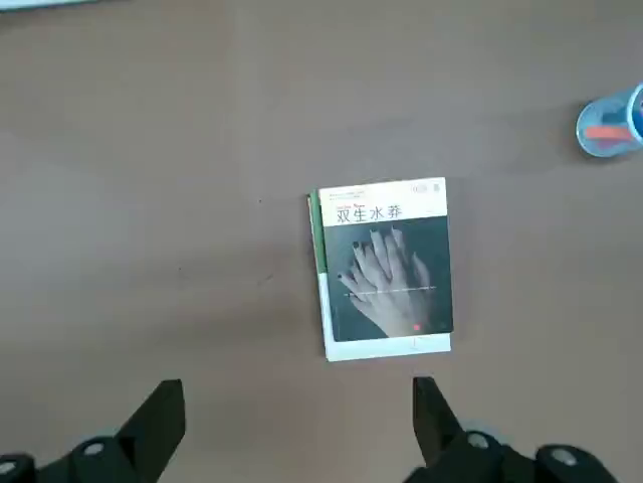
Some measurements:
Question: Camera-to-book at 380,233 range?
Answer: about 51.9 centimeters

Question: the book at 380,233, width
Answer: about 17.9 centimeters

